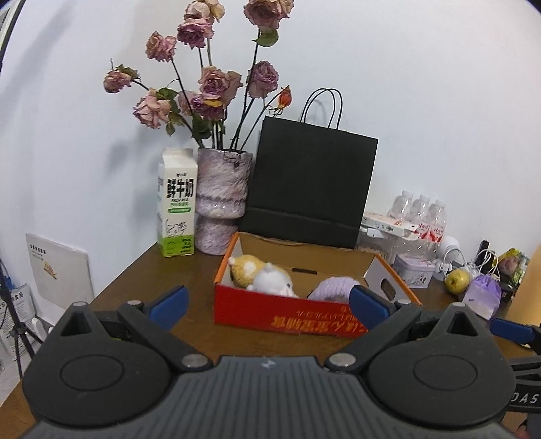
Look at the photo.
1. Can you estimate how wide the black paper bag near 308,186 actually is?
10.0 inches
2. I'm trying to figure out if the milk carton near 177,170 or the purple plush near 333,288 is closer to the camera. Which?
The purple plush
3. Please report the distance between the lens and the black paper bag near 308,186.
21.0 inches
